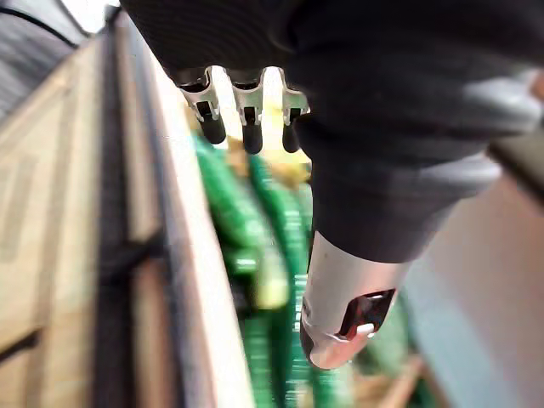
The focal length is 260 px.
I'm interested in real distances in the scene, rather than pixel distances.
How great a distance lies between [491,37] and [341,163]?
2.9 cm

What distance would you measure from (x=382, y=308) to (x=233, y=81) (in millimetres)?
121

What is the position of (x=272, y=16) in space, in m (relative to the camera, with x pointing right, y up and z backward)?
(-0.001, 0.037, -0.048)

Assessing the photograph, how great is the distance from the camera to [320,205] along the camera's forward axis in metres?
0.065

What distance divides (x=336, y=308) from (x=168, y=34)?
0.091 metres

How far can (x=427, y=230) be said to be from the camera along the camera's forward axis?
0.195 ft

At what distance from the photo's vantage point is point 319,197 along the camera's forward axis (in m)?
0.064

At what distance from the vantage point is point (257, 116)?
16.0 centimetres

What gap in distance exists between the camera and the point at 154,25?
7.0 cm

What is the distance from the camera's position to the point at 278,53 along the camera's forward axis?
62 millimetres

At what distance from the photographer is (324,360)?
92mm

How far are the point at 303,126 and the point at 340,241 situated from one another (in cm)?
3.0

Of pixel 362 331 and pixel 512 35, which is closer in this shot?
pixel 512 35

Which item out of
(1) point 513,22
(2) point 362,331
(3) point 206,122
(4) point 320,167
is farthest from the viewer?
(3) point 206,122

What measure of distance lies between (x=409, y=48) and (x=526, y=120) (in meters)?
0.025

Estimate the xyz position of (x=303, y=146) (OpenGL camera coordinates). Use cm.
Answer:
(0.6, 1.6, -6.2)

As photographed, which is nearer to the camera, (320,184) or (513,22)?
(513,22)

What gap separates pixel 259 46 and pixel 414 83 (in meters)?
0.039

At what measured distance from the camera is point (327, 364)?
0.307 feet

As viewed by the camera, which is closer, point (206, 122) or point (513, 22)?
point (513, 22)

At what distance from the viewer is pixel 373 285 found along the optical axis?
6.9cm

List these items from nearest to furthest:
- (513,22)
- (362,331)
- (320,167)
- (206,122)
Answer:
(513,22) → (320,167) → (362,331) → (206,122)

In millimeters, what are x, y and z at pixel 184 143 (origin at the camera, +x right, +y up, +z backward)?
(-71, 52, -195)
